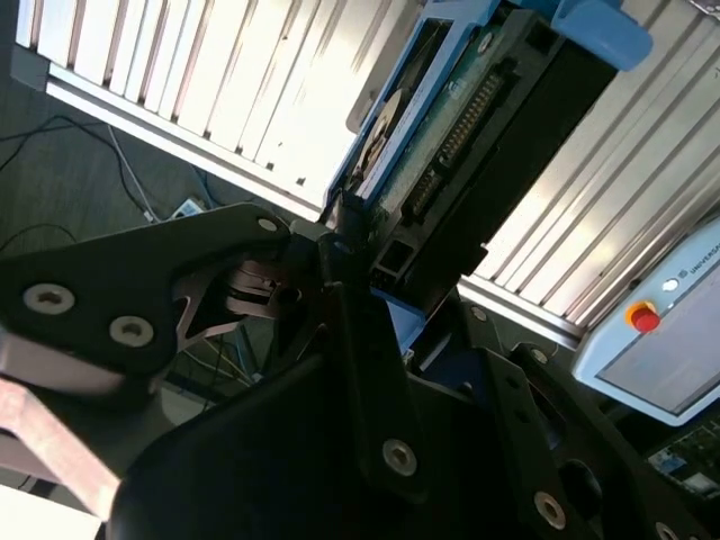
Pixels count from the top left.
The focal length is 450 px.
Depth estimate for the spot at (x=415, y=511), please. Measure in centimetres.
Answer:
6.8
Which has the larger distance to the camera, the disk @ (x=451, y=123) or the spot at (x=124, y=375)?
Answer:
disk @ (x=451, y=123)
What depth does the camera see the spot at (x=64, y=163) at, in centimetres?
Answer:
143.3
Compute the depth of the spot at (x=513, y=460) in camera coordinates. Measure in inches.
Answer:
3.1
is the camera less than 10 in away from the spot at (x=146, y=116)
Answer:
no
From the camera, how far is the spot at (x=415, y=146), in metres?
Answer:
0.132
